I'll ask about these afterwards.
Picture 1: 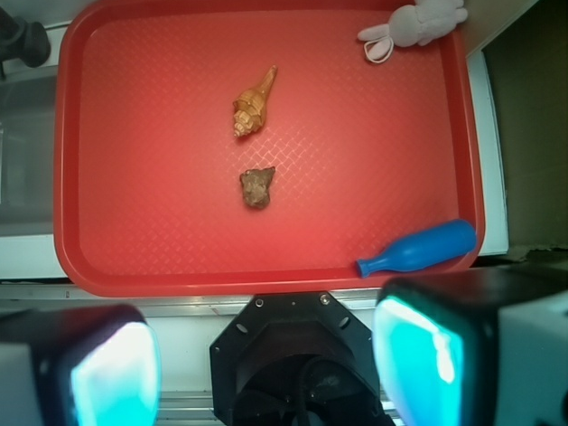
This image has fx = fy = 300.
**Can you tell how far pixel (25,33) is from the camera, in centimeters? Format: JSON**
{"estimate_cm": 26.5}

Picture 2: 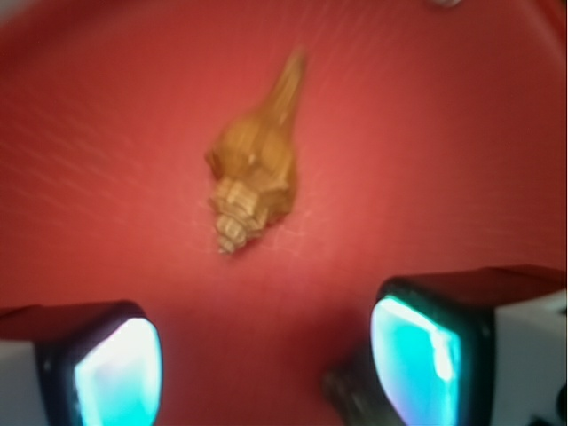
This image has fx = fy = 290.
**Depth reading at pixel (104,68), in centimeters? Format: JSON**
{"estimate_cm": 11.8}

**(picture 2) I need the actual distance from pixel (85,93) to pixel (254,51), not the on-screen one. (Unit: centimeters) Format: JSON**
{"estimate_cm": 7.3}

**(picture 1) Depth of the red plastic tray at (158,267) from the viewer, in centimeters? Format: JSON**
{"estimate_cm": 27.3}

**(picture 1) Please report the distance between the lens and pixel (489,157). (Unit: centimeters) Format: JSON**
{"estimate_cm": 31.2}

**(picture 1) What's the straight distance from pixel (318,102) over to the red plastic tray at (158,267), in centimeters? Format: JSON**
{"estimate_cm": 22.2}

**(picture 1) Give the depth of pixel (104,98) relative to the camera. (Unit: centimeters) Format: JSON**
{"estimate_cm": 28.3}

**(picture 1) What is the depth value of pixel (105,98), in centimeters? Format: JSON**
{"estimate_cm": 28.3}

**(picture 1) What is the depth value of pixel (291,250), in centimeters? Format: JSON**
{"estimate_cm": 28.2}

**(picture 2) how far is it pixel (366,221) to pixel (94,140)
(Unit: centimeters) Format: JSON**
{"estimate_cm": 11.5}

